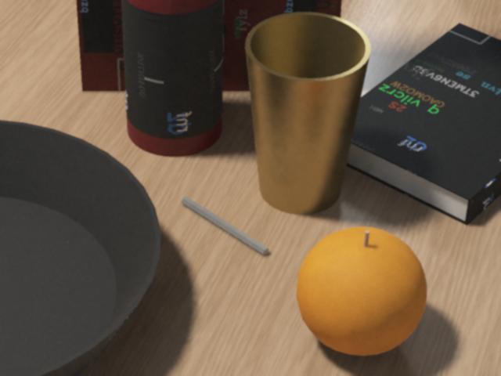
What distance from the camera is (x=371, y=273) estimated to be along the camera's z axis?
0.762 m

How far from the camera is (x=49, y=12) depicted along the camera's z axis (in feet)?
3.544

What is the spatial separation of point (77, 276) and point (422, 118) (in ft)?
0.859

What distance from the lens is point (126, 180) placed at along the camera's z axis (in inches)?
33.66

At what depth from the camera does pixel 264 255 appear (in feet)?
2.846

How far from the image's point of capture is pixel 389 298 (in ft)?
2.496

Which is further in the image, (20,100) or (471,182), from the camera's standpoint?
(20,100)

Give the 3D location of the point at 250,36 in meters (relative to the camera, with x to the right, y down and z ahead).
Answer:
(0.000, -0.092, 0.856)

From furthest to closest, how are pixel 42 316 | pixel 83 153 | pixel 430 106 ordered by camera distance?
pixel 430 106 > pixel 83 153 > pixel 42 316

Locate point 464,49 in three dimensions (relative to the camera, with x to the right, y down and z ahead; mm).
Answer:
(154, -100, 1014)

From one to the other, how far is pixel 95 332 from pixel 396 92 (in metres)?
0.290

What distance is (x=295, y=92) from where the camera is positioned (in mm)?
827

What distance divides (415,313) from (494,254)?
12.0 centimetres

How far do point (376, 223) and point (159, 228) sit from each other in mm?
153

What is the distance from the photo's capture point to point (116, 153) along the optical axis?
945mm

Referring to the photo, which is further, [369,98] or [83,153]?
[369,98]

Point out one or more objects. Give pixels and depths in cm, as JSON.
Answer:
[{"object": "book", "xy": [437, 126], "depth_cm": 94.0}]

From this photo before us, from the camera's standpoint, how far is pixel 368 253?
76.9cm
